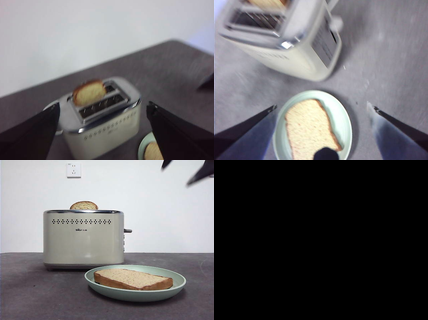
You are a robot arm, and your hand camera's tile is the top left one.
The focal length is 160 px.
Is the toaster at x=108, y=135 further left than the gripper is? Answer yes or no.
no
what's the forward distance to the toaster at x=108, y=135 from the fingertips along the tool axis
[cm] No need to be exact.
27 cm
